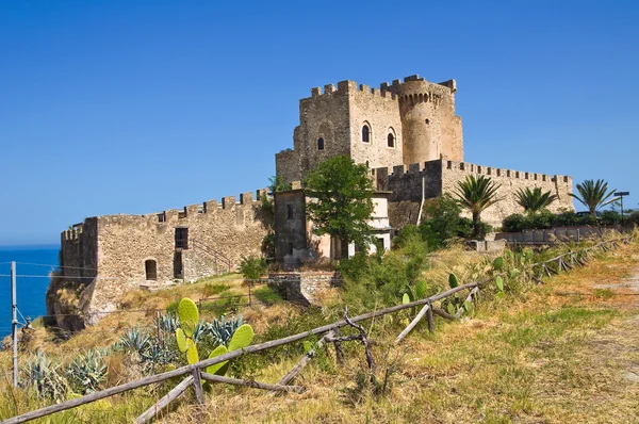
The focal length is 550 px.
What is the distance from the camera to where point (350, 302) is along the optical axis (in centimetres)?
1612

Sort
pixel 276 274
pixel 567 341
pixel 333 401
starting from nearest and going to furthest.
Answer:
1. pixel 333 401
2. pixel 567 341
3. pixel 276 274

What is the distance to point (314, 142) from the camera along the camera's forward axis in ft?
122

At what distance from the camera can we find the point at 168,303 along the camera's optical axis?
23.8 m

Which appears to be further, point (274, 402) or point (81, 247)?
point (81, 247)

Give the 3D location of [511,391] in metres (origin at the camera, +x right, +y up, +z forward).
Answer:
(2.25, -2.10, 6.50)

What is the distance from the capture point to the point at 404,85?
39.4 metres

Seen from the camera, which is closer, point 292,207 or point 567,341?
point 567,341

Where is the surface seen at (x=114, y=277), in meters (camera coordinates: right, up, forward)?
(-9.52, -3.04, 25.78)

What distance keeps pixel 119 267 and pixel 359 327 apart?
2123cm

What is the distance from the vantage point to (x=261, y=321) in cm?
2142

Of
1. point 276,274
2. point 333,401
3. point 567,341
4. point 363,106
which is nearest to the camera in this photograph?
point 333,401

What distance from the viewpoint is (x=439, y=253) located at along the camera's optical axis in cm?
2248

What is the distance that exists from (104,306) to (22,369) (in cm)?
1588

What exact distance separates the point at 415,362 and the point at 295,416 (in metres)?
2.64

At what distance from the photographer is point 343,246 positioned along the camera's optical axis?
26109 mm

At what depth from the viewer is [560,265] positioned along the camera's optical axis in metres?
16.1

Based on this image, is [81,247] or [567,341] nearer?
[567,341]

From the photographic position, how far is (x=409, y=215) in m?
32.3

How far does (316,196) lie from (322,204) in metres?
0.71

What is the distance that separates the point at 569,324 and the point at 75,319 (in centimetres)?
2188

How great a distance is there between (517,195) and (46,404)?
35086mm

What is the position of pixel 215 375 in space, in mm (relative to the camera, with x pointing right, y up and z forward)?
(-1202, -1892, 6422)
